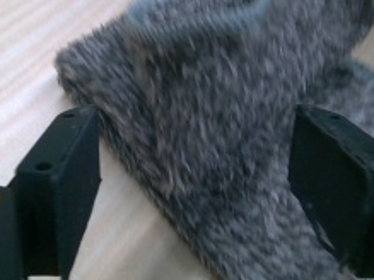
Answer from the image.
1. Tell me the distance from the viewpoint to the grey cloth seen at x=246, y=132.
Approximately 14.9 cm.
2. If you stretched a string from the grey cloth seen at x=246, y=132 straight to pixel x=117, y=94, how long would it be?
Roughly 5.3 cm.
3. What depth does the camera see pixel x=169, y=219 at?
It's 14.7 cm away.
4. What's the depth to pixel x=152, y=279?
The camera is 13.7 cm from pixel x=152, y=279.
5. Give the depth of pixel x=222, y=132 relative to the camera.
Depth: 14.1 cm.
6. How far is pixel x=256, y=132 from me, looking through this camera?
Roughly 15.4 cm from the viewpoint.
